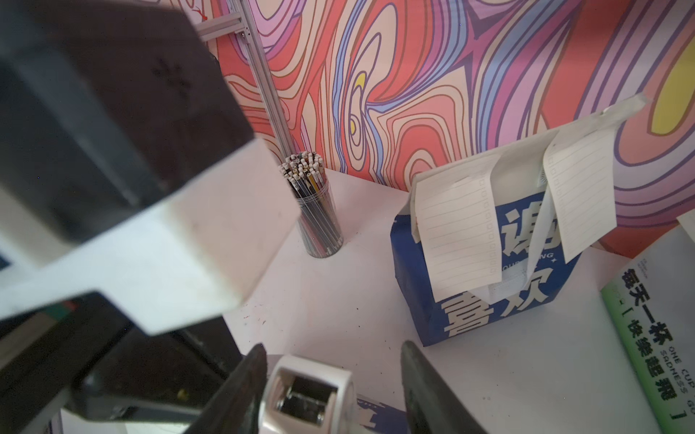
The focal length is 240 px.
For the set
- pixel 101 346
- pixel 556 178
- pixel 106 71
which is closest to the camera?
pixel 106 71

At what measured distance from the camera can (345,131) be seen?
2.071 feet

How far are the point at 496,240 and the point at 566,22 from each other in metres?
0.293

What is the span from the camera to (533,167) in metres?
0.222

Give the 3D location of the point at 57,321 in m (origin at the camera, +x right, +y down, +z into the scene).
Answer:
(-0.086, 0.030, 0.075)

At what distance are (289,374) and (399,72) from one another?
0.504 metres

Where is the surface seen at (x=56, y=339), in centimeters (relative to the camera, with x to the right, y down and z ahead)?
(-8.4, 3.4, 7.3)

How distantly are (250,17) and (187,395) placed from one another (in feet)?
2.400

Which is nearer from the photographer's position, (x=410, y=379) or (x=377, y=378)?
(x=410, y=379)

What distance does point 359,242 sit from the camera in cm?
51.5

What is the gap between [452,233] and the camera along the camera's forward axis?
0.759 feet

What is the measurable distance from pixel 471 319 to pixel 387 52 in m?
0.447

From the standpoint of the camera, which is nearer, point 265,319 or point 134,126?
point 134,126

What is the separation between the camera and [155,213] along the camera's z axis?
0.123ft

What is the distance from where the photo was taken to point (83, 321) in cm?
7.8

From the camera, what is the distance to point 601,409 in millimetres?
273

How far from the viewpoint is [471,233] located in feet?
0.767

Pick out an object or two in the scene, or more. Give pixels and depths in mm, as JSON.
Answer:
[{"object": "cup", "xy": [319, 225], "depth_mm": 450}]
